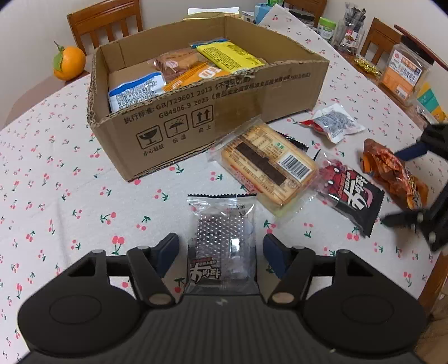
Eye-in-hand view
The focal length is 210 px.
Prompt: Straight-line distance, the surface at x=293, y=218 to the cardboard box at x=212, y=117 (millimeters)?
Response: I get 113 millimeters.

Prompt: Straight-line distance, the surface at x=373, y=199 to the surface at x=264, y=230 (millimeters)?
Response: I get 112 millimeters.

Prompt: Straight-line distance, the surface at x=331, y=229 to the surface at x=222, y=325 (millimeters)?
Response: I get 154 millimeters.

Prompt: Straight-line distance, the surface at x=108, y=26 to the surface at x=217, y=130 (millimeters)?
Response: I get 1107 millimeters.

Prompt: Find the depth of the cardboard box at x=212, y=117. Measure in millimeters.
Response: The camera is 178 millimeters from the cardboard box at x=212, y=117.

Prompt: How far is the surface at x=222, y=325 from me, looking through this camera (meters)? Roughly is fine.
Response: I'd estimate 0.05 meters.

